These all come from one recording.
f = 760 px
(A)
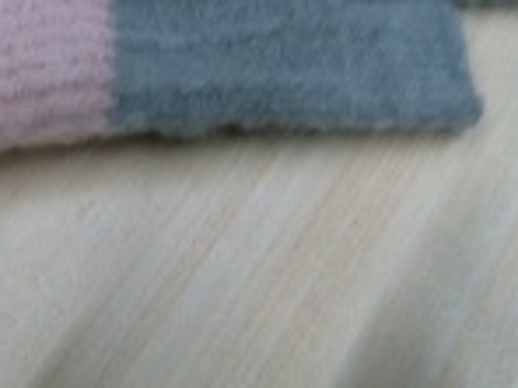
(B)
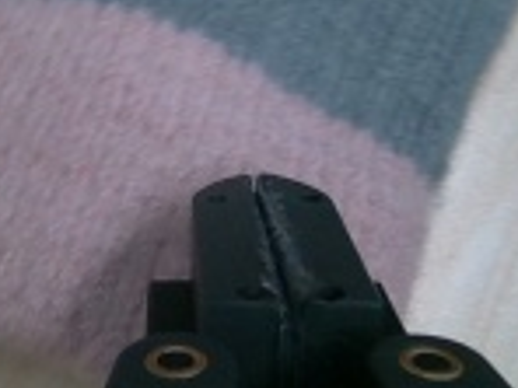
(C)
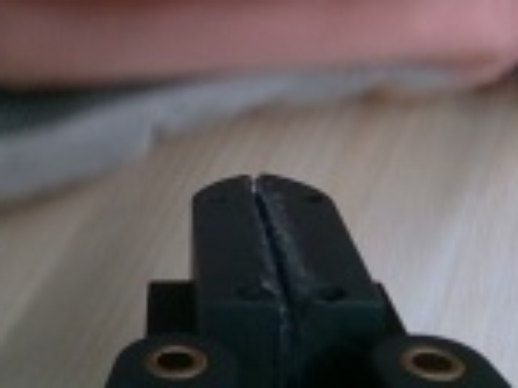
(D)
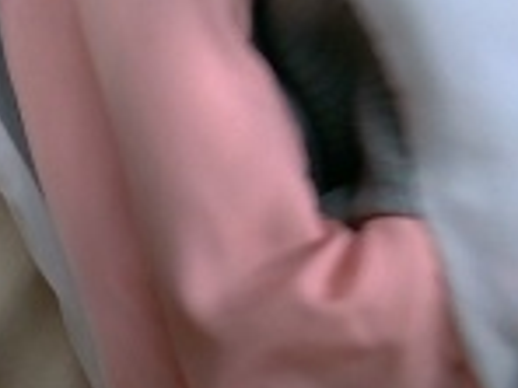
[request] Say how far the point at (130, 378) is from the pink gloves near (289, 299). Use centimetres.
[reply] 2.8
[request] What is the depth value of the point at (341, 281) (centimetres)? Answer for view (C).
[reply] 8.3
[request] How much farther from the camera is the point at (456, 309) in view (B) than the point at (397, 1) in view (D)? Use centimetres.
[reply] 5.4
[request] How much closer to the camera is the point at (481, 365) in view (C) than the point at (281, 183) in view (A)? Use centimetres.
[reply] 6.1
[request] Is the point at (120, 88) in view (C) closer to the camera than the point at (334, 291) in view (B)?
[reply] no
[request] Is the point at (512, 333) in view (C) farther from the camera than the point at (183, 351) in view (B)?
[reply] yes
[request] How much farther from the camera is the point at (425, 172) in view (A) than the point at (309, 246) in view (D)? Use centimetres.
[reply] 6.4
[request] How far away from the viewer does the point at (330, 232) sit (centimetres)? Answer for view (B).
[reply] 9.2
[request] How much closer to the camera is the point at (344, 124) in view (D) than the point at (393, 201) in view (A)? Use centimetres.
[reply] 5.2
